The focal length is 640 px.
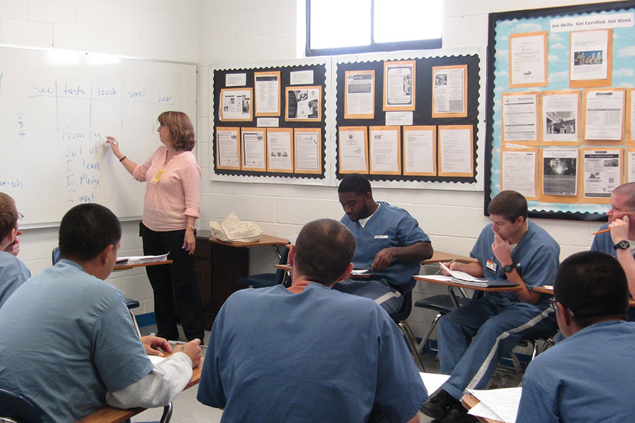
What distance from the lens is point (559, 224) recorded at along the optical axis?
3975 millimetres

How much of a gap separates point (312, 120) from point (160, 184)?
1.24 meters

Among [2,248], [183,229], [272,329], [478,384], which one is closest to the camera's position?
[272,329]

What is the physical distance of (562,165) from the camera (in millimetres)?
3922

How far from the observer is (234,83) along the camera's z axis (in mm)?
5211

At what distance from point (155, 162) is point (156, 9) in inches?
53.5

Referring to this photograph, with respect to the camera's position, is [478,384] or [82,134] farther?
[82,134]

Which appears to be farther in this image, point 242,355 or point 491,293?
point 491,293

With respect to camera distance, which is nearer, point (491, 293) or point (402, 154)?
point (491, 293)

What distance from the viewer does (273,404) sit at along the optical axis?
4.73 feet

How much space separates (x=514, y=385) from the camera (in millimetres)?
3744

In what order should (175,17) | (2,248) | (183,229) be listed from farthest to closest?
1. (175,17)
2. (183,229)
3. (2,248)

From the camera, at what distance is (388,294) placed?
11.7ft

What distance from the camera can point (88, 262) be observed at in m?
1.85

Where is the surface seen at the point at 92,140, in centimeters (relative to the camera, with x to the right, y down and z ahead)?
(-162, -51, 464)

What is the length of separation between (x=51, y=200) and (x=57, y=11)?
1308mm

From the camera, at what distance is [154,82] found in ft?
16.6

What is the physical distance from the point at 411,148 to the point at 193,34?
7.22 ft

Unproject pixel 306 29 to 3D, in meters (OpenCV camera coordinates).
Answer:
(-0.09, -1.42, 4.99)

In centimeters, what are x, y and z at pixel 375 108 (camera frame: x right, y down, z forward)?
(41, -73, 457)

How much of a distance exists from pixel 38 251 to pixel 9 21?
1.53 meters

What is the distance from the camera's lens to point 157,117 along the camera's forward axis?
16.6 feet

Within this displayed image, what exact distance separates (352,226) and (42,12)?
258 cm
